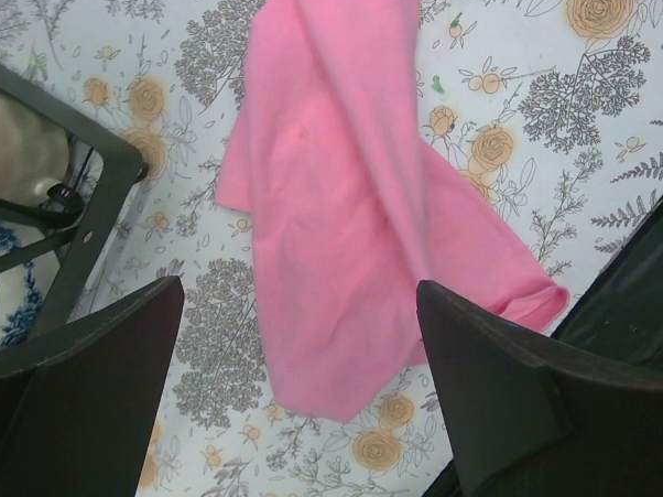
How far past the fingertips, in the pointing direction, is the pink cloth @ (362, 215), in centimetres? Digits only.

11

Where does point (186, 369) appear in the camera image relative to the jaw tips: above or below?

below

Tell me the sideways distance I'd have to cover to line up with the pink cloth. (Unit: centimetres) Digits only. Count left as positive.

-4

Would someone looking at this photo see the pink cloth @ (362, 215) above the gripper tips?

yes

